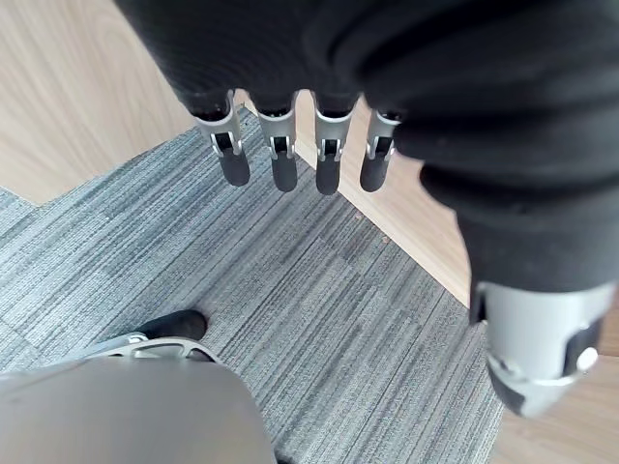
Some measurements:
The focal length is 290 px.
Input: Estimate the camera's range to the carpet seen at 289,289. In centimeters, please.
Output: 60.2 centimeters
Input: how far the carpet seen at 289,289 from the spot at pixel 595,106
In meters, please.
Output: 0.587 meters
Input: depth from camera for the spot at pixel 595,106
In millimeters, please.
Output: 34 millimeters
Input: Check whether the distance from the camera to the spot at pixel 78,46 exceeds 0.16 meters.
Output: yes
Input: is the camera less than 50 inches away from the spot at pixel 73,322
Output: yes
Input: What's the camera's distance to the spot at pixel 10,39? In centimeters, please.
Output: 25.5 centimeters
